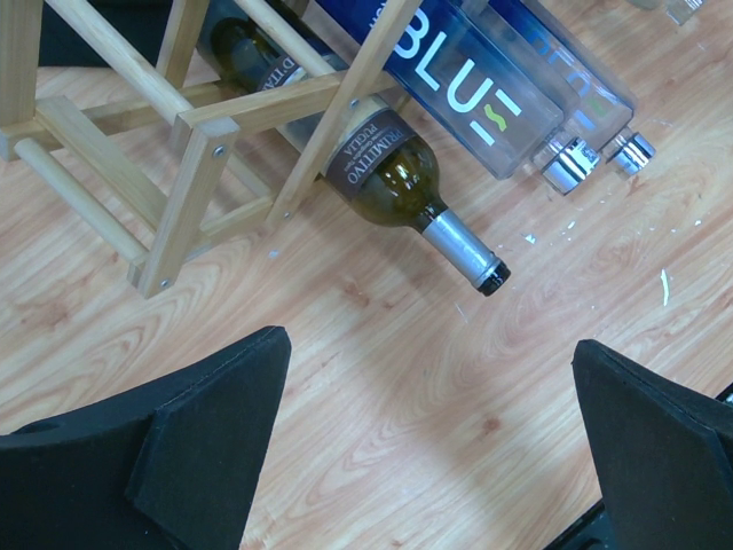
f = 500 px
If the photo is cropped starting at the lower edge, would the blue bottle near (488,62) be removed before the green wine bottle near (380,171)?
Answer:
no
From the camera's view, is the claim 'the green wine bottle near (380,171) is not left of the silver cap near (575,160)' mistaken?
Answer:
yes
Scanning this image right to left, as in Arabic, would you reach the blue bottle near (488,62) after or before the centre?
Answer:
before
